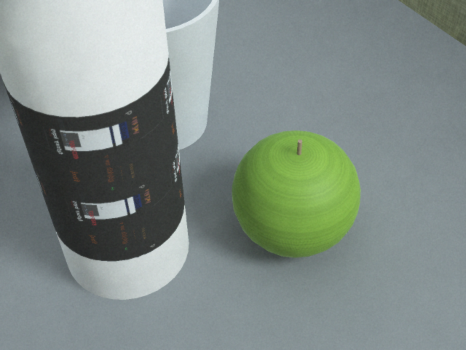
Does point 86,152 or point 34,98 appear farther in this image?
point 86,152

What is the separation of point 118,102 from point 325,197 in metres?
0.136

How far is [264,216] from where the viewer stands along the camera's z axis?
1.265ft

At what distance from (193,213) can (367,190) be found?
11.6 centimetres

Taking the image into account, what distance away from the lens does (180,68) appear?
42.3 centimetres

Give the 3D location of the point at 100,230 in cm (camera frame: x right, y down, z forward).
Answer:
(-6.8, 2.8, 35.8)

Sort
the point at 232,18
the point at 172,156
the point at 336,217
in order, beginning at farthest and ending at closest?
the point at 232,18 > the point at 336,217 > the point at 172,156

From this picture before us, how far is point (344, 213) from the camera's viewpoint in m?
0.389

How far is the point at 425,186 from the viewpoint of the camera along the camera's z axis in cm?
46.3

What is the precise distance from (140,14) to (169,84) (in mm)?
52

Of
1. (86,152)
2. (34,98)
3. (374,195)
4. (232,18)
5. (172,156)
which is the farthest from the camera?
(232,18)

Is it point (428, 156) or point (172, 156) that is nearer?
point (172, 156)

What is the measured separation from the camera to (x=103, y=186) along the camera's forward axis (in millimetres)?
332

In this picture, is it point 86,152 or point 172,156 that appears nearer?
point 86,152

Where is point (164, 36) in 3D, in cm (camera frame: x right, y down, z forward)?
(-3.0, -6.1, 30.9)

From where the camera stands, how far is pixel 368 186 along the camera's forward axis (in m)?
0.464

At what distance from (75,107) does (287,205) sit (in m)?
0.137

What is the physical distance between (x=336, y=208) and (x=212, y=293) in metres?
0.091

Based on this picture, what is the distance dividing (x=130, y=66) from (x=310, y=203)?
137mm

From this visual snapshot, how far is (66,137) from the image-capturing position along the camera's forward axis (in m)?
0.307

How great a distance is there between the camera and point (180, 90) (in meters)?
0.439

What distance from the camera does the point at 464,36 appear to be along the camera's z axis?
2.287 feet

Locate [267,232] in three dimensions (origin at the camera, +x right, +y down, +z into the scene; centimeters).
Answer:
(1.9, 3.2, 39.0)
